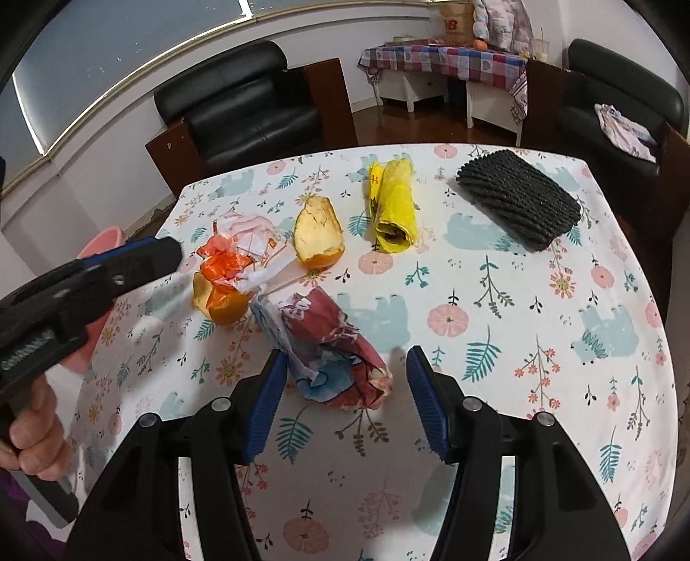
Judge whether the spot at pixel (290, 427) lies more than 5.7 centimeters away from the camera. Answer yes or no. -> yes
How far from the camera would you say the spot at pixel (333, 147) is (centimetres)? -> 118
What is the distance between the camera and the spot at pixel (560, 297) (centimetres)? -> 13
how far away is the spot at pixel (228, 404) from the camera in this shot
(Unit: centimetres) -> 7
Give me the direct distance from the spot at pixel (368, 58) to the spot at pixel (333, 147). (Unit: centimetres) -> 112
